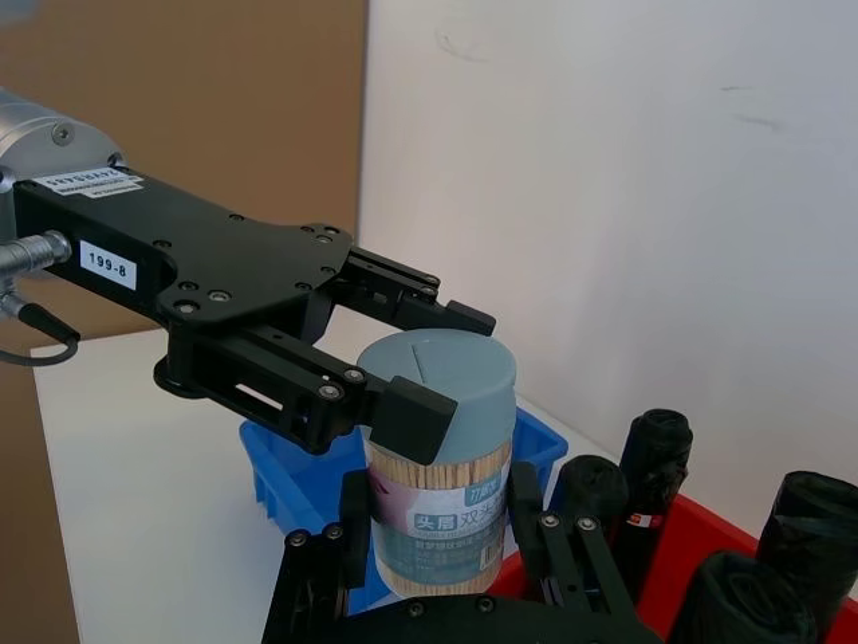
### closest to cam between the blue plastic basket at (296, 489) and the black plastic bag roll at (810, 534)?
black plastic bag roll

